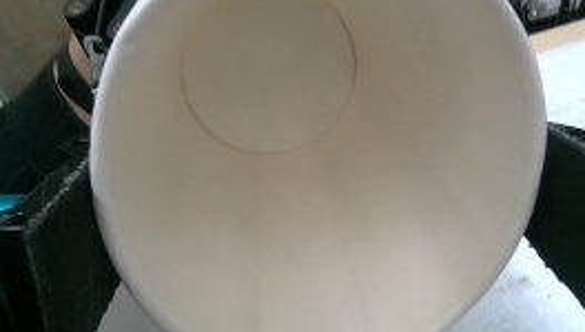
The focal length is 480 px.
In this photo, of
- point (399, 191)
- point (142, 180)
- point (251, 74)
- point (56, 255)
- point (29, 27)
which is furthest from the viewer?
point (29, 27)

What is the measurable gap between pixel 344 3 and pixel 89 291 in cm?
8.8

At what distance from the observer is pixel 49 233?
0.233 feet

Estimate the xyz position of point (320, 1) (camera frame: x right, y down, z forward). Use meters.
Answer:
(0.008, -0.046, 0.136)

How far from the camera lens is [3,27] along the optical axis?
7.482 feet

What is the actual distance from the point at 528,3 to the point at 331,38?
2.279 m

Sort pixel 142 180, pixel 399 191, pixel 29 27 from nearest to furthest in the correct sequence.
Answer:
pixel 142 180 → pixel 399 191 → pixel 29 27

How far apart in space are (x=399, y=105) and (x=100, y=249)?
0.083 meters

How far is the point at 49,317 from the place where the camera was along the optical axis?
71mm

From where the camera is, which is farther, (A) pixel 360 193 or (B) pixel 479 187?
(A) pixel 360 193

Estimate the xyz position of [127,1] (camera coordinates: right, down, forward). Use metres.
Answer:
(-0.055, -0.055, 0.161)

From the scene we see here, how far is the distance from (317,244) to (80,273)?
63 millimetres

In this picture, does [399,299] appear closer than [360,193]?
Yes

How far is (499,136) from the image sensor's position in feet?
0.312

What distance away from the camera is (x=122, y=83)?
0.081 metres

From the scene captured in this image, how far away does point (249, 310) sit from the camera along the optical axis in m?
0.101

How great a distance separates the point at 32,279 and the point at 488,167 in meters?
0.085

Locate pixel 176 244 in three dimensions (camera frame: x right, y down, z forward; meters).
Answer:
(-0.024, 0.016, 0.100)

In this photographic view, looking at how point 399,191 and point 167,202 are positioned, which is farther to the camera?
point 399,191

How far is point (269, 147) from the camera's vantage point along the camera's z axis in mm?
161

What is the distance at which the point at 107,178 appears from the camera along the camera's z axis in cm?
8.2

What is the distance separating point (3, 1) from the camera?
2222mm

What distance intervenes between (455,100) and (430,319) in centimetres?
4.7
